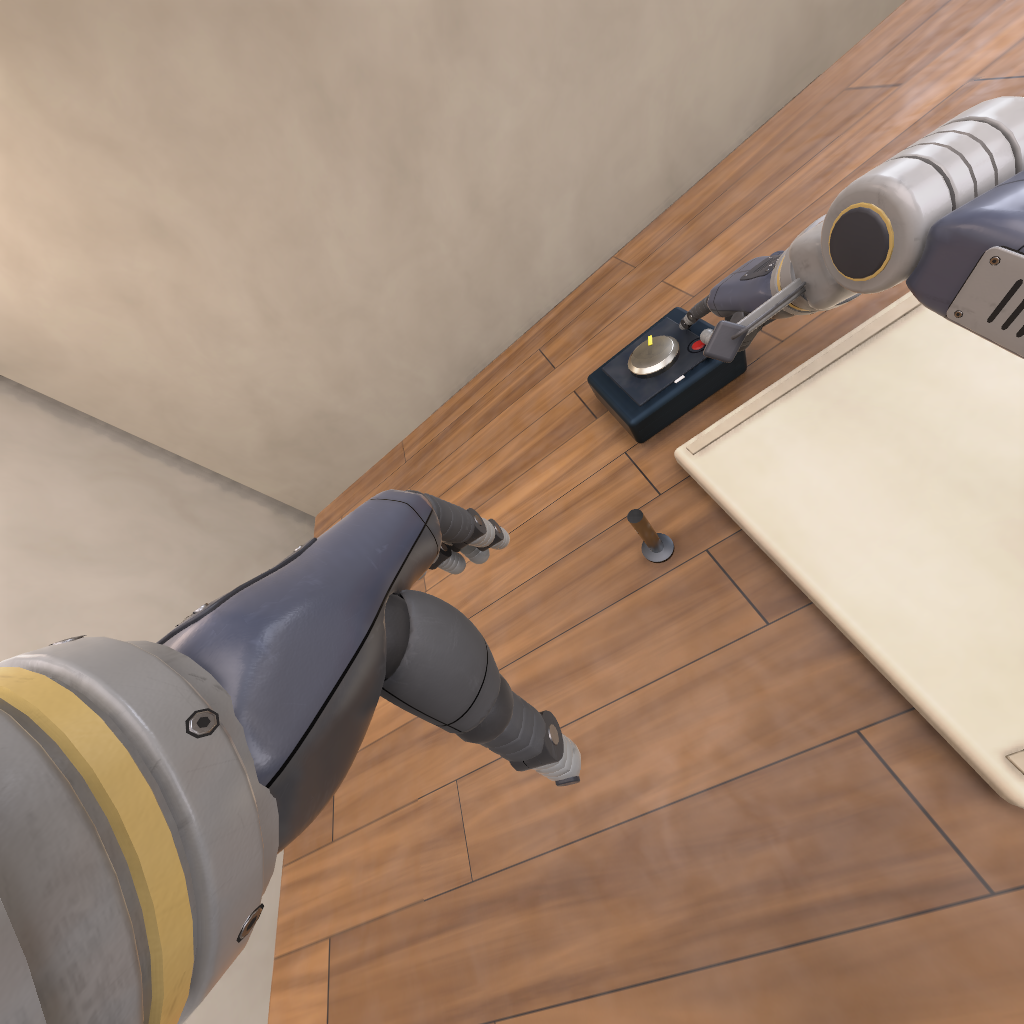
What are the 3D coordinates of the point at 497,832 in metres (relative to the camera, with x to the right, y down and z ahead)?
(-0.016, 0.343, 0.384)

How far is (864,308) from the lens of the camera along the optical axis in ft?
1.352

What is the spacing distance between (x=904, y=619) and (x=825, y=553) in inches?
2.59

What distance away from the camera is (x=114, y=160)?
46.12 inches

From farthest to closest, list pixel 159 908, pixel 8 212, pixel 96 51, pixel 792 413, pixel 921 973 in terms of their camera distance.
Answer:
1. pixel 8 212
2. pixel 96 51
3. pixel 792 413
4. pixel 921 973
5. pixel 159 908

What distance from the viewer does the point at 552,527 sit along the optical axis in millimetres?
522

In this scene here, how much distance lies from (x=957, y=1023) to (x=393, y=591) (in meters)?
0.410

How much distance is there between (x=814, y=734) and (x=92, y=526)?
2.314m

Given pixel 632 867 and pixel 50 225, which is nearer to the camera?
pixel 632 867

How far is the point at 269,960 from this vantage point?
1190mm

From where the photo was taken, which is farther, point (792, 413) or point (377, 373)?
point (377, 373)

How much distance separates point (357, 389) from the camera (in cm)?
191.5

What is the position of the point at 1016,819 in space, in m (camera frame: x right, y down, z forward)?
(0.314, 0.191, 0.223)

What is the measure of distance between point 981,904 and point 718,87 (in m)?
2.423

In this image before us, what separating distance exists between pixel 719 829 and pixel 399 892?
0.369 m

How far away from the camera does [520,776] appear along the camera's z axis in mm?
396

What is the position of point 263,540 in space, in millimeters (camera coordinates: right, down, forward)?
(-1455, 167, 2099)

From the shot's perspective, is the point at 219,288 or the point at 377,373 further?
the point at 377,373

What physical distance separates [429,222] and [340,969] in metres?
2.072

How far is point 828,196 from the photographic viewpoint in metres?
0.509

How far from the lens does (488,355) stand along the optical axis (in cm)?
199.2

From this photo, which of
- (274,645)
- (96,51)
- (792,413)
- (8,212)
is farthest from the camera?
(8,212)

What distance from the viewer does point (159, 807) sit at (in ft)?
0.145
